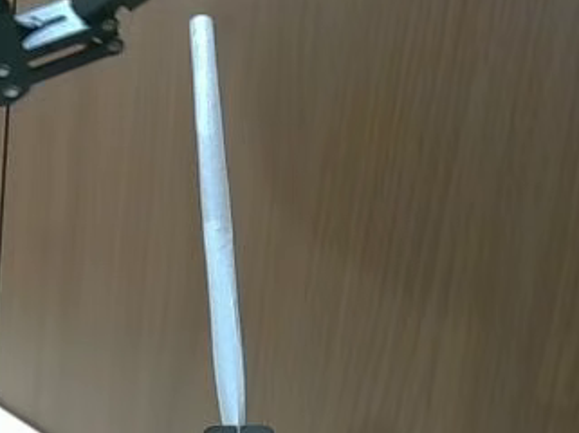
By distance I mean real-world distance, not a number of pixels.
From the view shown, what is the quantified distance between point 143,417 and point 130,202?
16.1 cm

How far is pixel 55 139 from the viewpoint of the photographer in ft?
1.918

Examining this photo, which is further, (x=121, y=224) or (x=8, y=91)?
(x=121, y=224)

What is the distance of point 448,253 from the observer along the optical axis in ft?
1.211

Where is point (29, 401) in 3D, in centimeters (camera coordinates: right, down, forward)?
(-23.6, 16.8, 61.2)

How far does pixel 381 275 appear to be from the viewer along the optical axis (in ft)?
1.289

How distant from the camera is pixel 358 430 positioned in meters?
0.400

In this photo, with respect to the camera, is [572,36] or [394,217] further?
[394,217]

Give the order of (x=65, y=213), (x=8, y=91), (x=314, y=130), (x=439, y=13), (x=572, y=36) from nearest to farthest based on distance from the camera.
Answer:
(x=8, y=91), (x=572, y=36), (x=439, y=13), (x=314, y=130), (x=65, y=213)

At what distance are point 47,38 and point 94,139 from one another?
0.280 metres

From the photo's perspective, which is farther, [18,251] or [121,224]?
[18,251]

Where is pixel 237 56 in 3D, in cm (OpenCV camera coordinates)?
(-3.4, -10.0, 45.8)

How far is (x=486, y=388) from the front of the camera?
356 mm

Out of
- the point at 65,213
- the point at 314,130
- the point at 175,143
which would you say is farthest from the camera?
the point at 65,213

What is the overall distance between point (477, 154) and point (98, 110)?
305 mm

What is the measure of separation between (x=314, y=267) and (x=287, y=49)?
0.425ft

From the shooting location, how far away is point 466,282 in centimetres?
36.3

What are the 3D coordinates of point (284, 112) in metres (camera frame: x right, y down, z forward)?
(-0.005, -0.061, 0.435)

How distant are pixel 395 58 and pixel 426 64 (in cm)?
1.8

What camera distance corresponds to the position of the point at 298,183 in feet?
1.403

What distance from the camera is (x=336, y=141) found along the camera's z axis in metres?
0.412

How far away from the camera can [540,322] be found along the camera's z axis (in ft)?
1.117

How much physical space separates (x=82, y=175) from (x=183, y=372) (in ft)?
0.605
